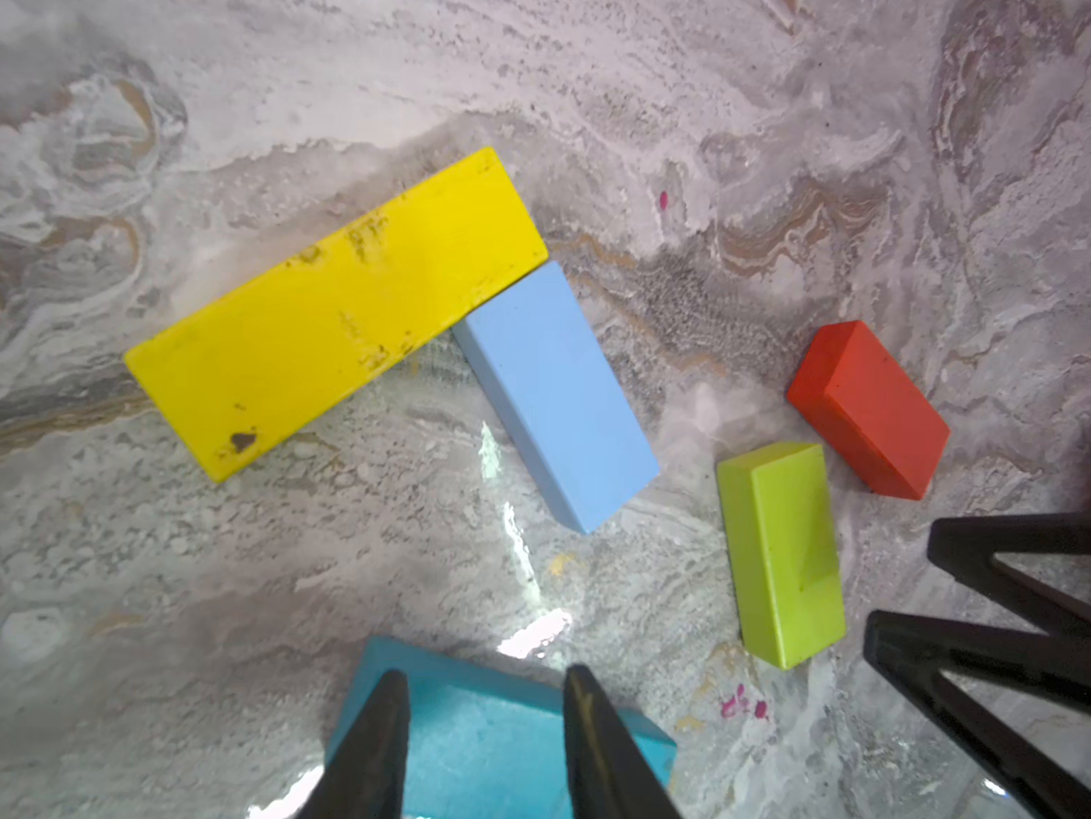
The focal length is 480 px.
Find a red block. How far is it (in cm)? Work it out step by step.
Location: (867, 410)
Edges: (810, 344), (931, 479)
Span in pixels = √((931 − 810)² + (479 − 344)²) = 181 px
Actual span ≈ 6.4 cm
Depth = focal length × actual span / span in pixels = 480 × 6.4 / 181 = 17.0 cm
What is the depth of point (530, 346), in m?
0.12
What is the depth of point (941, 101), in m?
0.19
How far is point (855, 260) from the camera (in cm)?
17.6
